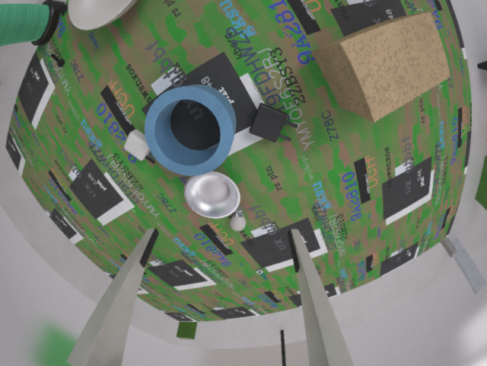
alignment offset from the gripper axis to the spot at 254,268	42 mm to the right, 251 mm down.
fingertip distance (the bowl located at 211,194)	145 mm.
gripper-frame in-plane fingertip move to the roll of tape located at 170,145	74 mm to the left, 34 mm up.
the bulb located at 238,219 horizontal side vs hand	Right.
the roll of tape located at 170,145 distance along gripper axis	114 mm.
